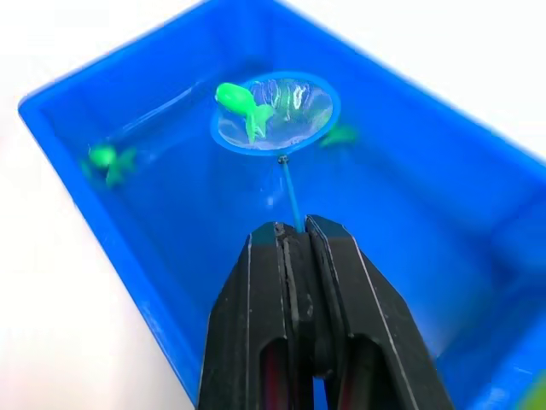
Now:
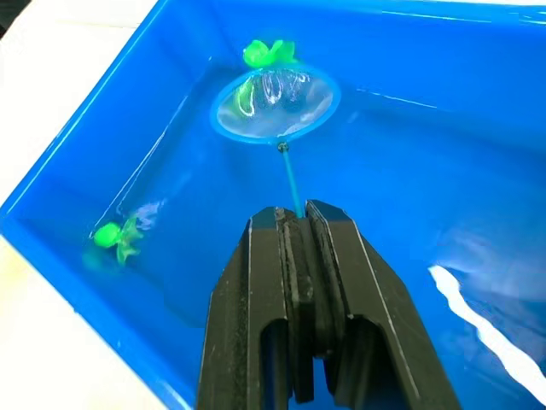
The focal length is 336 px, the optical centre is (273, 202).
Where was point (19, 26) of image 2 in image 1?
out of view
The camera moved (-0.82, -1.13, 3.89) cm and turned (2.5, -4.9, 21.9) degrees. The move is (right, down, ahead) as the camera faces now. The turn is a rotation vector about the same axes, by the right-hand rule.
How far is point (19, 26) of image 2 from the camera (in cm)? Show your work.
Match in image 1: out of view, so can't triangulate
Depth ≈ 47.0 cm
